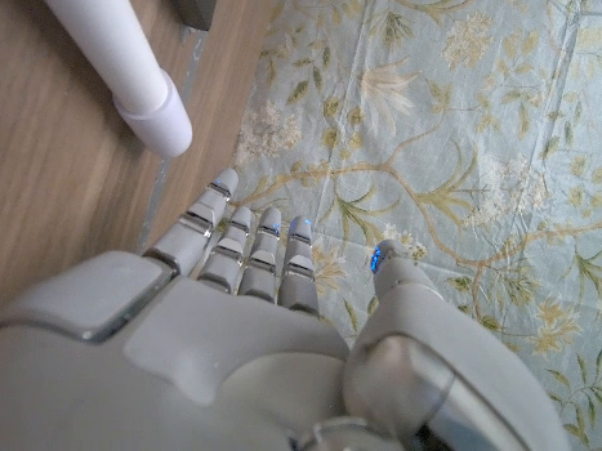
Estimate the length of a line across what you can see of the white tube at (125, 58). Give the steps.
Actual size ≈ 2.6 cm
Endpoints: (100, 76), (148, 43)
Size in pixels = √((148 − 100)² + (76 − 43)²) = 58 px
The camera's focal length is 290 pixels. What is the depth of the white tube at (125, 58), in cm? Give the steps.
Distance = focal length × actual size / size in pixels = 290 × 2.6 / 58 = 13.0 cm
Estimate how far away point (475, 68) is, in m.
0.476
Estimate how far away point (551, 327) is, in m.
0.513
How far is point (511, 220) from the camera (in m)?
0.493
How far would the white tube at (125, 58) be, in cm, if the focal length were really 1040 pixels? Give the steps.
Distance = focal length × actual size / size in pixels = 1040 × 2.6 / 58 = 46.6 cm
